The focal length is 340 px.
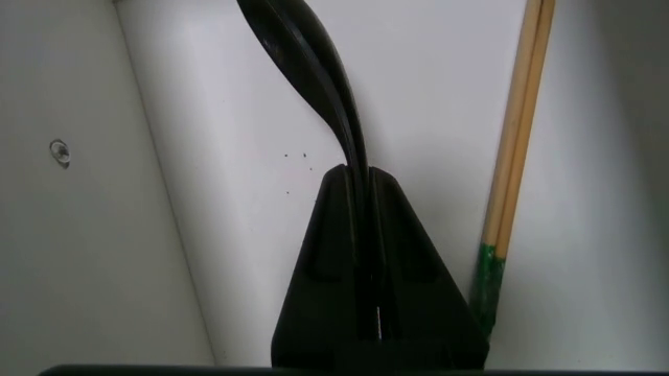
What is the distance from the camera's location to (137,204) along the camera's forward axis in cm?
15.7

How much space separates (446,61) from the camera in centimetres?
17.6

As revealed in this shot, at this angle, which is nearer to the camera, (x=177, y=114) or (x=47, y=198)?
(x=47, y=198)

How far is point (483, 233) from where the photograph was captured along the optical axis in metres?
0.176

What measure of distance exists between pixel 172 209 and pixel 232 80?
0.077m

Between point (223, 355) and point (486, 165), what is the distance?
174 mm

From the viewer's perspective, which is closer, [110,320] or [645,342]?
[110,320]

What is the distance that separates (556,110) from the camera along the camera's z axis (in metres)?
0.171

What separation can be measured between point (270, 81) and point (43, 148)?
4.07 inches

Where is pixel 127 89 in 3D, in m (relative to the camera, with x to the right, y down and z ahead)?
(-0.106, -0.050, 0.173)

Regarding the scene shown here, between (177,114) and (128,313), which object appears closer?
(128,313)

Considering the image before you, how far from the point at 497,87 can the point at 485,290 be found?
0.105m

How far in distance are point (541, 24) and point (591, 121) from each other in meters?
0.055

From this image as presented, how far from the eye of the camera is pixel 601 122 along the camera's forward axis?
0.558ft

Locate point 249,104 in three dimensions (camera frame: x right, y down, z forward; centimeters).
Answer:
(-4.6, -4.5, 18.4)

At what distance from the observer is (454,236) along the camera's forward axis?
176mm

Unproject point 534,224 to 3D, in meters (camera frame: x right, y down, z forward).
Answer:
(0.105, 0.019, 0.175)

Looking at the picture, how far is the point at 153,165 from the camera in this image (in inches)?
6.99

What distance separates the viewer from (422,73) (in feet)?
0.582

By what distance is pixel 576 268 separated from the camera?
0.175m

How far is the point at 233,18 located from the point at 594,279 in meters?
0.234
